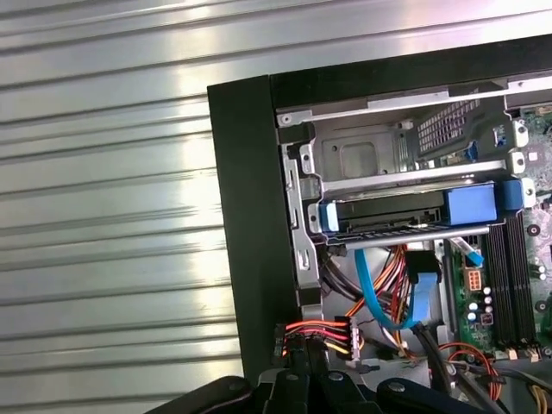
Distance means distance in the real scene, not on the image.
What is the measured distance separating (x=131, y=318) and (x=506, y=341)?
1.283 ft

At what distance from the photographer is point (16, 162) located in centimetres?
38.2

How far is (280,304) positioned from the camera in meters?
0.19

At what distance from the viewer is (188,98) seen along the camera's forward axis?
14.56 inches

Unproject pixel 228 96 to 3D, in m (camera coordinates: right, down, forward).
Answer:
(-0.026, -0.064, 0.190)

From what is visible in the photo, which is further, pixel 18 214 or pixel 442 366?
pixel 18 214

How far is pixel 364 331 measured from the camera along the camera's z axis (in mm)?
355

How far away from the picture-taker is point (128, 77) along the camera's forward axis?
1.221 feet

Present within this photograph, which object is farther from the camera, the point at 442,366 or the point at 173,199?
the point at 173,199

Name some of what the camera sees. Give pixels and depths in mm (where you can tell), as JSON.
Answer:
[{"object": "thin blue cable", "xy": [372, 289]}, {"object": "disk", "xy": [406, 213], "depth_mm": 206}]

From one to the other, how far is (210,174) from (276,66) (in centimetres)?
13.5

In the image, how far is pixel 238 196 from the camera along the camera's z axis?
0.19m

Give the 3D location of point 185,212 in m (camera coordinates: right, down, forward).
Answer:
(-0.098, 0.001, 0.373)

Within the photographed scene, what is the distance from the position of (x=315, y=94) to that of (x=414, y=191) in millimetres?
84

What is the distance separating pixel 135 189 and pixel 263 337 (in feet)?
0.83

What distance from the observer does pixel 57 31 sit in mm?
374

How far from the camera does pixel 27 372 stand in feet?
1.27

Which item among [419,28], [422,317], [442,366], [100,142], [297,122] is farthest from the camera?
[100,142]
